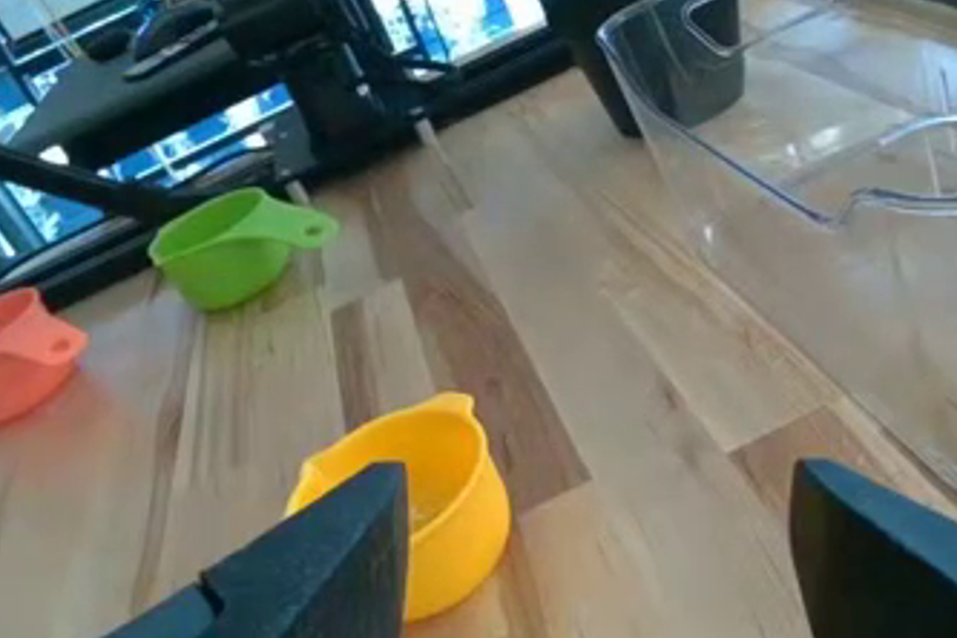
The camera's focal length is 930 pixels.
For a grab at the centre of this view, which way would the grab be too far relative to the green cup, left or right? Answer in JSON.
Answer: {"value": "right"}
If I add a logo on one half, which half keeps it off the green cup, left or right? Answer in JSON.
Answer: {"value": "right"}
